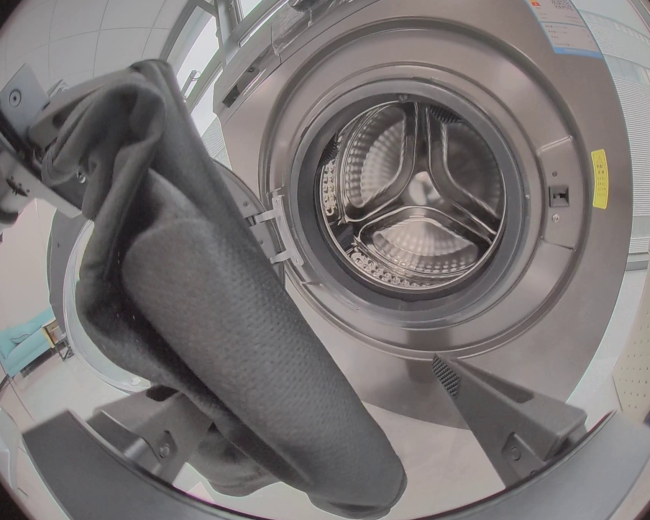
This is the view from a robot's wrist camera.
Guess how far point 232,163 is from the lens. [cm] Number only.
37

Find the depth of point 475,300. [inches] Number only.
8

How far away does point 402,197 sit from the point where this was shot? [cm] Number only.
48

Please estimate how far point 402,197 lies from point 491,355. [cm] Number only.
40

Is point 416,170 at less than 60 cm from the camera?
Yes.

